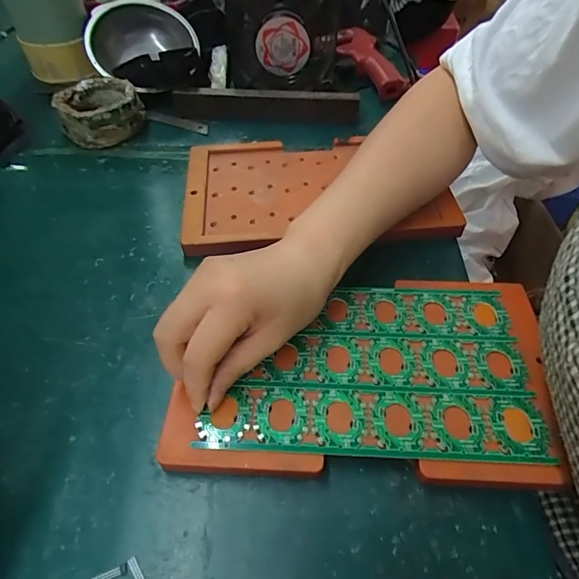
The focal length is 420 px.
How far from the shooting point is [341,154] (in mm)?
418

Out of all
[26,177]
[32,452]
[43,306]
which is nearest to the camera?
[32,452]

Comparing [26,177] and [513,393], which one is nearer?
[513,393]

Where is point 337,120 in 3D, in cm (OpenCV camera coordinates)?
(5.4, -19.1, 47.2)

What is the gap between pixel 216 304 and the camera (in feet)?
0.73

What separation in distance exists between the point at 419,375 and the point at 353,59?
443mm

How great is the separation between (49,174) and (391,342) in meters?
0.37

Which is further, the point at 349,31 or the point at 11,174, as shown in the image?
the point at 349,31

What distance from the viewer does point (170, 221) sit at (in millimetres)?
378

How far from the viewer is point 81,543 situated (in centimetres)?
22.1

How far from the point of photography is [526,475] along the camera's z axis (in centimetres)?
22.6

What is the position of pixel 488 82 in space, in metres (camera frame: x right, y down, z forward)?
(0.136, -0.142, 0.287)

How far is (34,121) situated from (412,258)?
0.43 metres

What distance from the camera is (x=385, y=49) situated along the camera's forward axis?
1.909 feet

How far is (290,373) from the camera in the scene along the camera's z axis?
0.874ft

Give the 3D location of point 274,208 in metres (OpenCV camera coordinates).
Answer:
(-0.013, -0.073, 0.376)

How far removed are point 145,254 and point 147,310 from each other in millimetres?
58

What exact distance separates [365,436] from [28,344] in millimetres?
240

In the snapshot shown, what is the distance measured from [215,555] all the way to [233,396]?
82 mm

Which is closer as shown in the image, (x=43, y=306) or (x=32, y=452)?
(x=32, y=452)

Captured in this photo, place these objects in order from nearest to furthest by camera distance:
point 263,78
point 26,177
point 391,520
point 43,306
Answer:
point 391,520
point 43,306
point 26,177
point 263,78

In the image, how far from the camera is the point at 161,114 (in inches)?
19.08

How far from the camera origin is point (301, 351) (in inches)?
10.89
